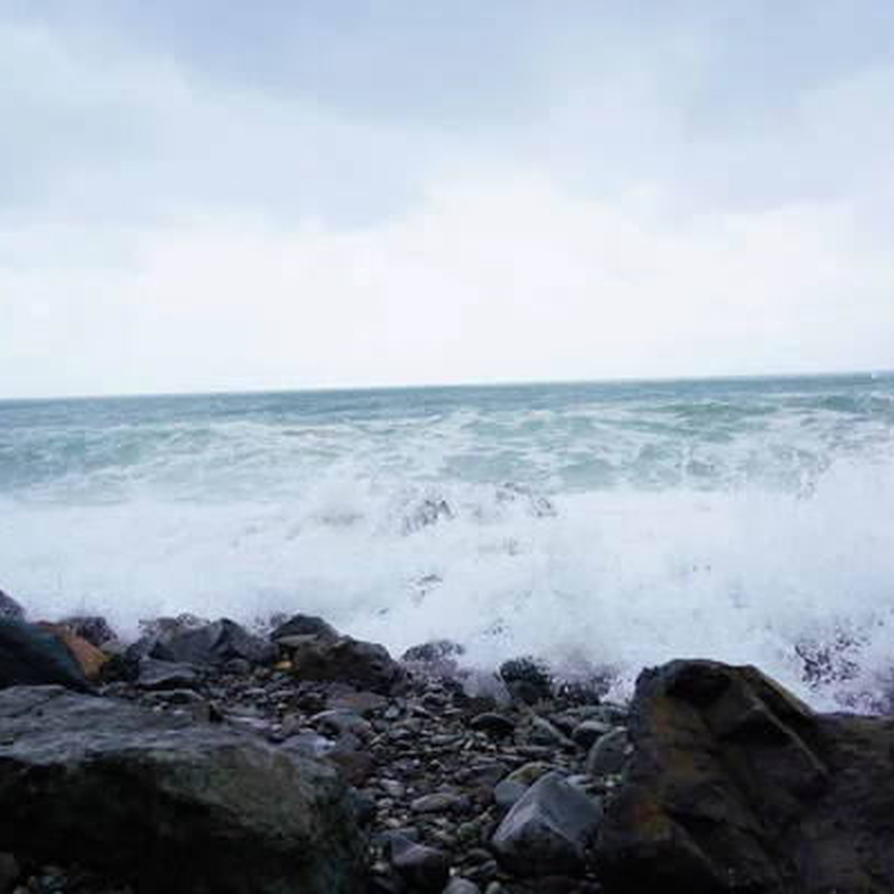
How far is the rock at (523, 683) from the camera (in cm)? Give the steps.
Opposite edges: (502, 680), (552, 680)
Real span ~ 29.1 cm
Span in the image = 552 - 502 = 50 px
Focal length ~ 810 px
Distance = focal length * real span / span in the image = 810 * 29.1 / 50 = 471.4 cm
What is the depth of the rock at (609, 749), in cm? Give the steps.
Opposite edges: (621, 726), (597, 778)
Real span ~ 22.3 cm
Span in the image = sqrt((621 - 597)**2 + (778 - 726)**2) = 57 px
Distance = focal length * real span / span in the image = 810 * 22.3 / 57 = 316.9 cm
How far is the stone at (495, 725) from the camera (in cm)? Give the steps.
Opposite edges: (470, 723), (516, 728)
Real span ~ 22.0 cm
Span in the image = sqrt((516 - 470)**2 + (728 - 723)**2) = 46 px
Distance = focal length * real span / span in the image = 810 * 22.0 / 46 = 387.4 cm
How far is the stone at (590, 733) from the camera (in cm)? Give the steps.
Opposite edges: (579, 746), (604, 722)
Real span ~ 15.9 cm
Span in the image = sqrt((604 - 579)**2 + (746 - 722)**2) = 35 px
Distance = focal length * real span / span in the image = 810 * 15.9 / 35 = 368.0 cm
